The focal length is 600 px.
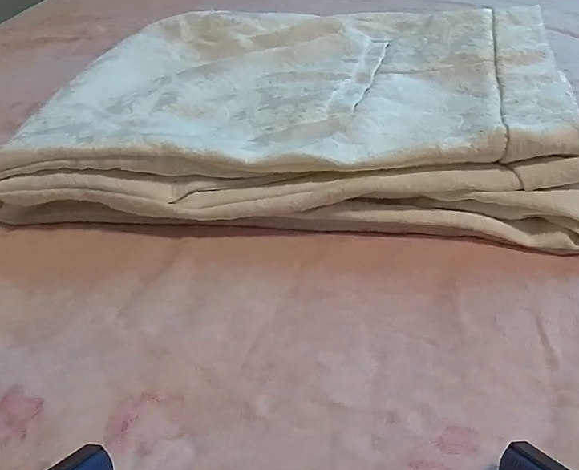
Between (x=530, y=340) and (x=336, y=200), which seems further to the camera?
(x=336, y=200)

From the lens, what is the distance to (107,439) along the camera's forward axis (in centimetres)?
14.7

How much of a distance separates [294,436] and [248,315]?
0.049 m

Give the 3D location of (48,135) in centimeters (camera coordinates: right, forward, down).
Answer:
(-10.3, 24.2, -4.5)

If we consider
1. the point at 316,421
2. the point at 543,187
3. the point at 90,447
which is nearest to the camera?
the point at 90,447

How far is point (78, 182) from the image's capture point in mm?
223

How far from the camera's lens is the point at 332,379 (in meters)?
0.161

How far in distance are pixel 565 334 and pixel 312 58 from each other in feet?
0.679

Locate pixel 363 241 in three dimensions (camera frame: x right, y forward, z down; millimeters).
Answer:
(26, 214, 2)

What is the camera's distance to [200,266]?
20.7 centimetres

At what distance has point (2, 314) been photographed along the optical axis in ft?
0.639

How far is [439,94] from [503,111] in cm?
4.2

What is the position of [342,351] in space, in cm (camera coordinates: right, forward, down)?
(1.5, 17.0, 3.3)

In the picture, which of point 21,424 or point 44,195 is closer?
point 21,424

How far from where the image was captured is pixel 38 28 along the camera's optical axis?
563mm

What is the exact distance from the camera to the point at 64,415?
6.06 inches

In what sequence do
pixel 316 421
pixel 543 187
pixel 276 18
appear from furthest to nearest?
pixel 276 18 → pixel 543 187 → pixel 316 421

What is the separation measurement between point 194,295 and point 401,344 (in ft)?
0.227

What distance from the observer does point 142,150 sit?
21.5 centimetres

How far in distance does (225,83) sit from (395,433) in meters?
0.211

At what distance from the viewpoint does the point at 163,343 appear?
177 millimetres

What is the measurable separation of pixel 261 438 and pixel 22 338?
0.092 metres

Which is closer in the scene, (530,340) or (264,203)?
(530,340)
